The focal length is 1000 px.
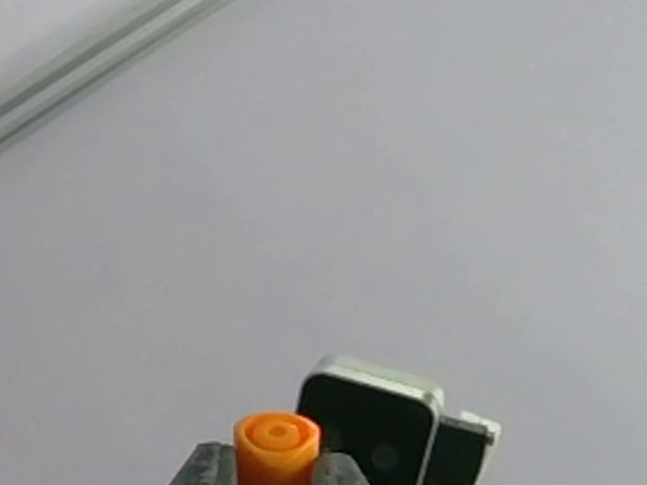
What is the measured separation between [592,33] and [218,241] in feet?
1.221

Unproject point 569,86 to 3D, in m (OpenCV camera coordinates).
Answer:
(0.207, -0.130, 0.874)

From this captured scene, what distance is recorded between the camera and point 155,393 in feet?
2.516

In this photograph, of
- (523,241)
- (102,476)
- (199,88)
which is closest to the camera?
(102,476)

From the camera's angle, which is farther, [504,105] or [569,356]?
[504,105]

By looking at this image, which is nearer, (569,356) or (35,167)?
(569,356)

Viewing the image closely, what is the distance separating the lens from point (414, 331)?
2.588 feet

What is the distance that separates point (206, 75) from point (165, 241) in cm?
15.6

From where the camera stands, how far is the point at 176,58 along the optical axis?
882mm

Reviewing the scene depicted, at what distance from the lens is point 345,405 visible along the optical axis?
29.2cm

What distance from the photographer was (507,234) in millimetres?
821

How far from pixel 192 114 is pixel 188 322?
0.186m

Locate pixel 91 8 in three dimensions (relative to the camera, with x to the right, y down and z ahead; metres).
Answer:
(-0.191, -0.190, 0.836)

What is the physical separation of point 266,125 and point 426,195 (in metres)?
0.147

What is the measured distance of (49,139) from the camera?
851 mm

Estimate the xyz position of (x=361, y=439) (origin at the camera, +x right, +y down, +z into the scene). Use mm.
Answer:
(11, 59, 292)

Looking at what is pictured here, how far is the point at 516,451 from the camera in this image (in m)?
0.752

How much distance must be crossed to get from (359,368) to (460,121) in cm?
58.7

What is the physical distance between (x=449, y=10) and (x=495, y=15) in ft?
0.132

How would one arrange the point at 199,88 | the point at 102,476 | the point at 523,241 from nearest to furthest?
the point at 102,476 → the point at 523,241 → the point at 199,88

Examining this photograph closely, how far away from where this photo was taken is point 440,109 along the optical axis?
0.866 meters

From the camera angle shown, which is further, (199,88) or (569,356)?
(199,88)

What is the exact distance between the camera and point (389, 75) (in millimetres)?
878
